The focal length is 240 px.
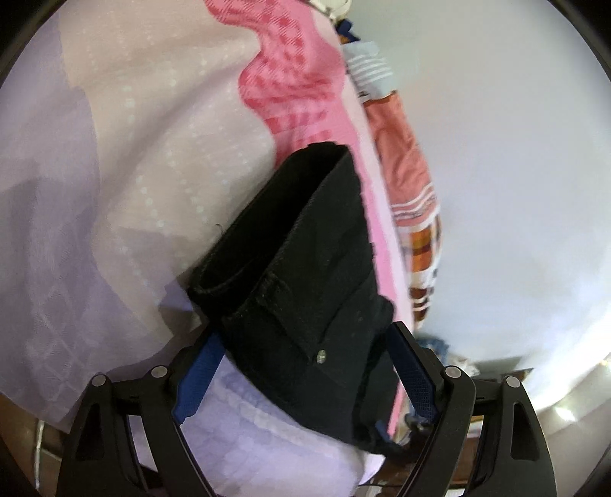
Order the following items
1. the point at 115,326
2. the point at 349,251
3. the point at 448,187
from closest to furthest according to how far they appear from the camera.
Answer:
the point at 115,326
the point at 349,251
the point at 448,187

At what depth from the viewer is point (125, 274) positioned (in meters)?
0.07

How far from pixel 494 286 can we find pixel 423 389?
1062 millimetres

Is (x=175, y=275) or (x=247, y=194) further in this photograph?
(x=247, y=194)

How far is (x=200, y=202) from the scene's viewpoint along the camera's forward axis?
103 millimetres

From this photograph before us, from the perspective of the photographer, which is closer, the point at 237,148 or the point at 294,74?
the point at 237,148

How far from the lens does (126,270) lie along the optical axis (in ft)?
0.22

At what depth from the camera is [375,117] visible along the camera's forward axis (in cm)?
45.0

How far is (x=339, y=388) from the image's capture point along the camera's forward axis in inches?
7.37

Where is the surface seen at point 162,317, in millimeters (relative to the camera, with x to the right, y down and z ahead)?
(-58, 24, 82)

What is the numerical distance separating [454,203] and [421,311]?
1.421ft

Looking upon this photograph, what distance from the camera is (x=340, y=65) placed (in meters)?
0.26

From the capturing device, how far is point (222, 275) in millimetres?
101

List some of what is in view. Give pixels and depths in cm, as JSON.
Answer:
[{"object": "metal rivet", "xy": [322, 356], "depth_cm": 15.5}]

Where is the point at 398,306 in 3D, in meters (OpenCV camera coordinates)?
(0.245, 0.123, 0.586)

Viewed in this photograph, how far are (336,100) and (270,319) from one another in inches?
13.56

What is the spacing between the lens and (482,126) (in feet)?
1.48

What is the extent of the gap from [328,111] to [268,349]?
0.965 ft
